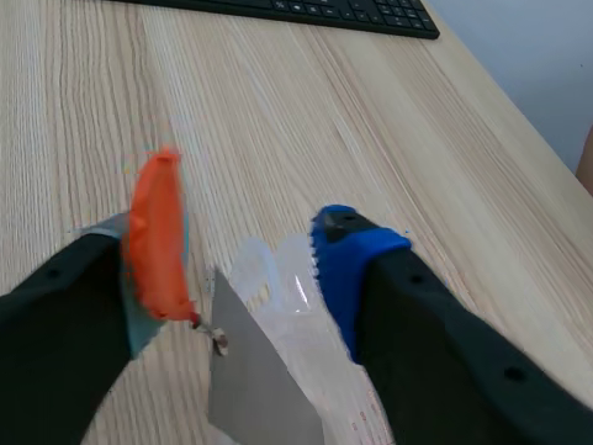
So how far away from us is the bench near column 5, row 127 in this picture? 29.8 centimetres
Can you tell how far the surface at column 350, row 435 is from the camera? 24.5 centimetres
Please determine how far apart the surface at column 535, row 243 and the surface at column 528, row 170 are. 9.5 centimetres
